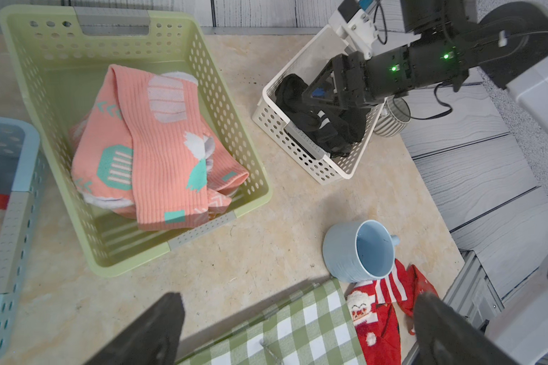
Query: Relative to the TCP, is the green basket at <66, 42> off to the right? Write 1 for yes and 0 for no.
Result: 0
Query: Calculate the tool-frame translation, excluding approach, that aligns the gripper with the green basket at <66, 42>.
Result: left 28.4 cm; up 8.0 cm
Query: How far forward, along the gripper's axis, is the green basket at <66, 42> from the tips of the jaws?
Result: roughly 27.2 cm
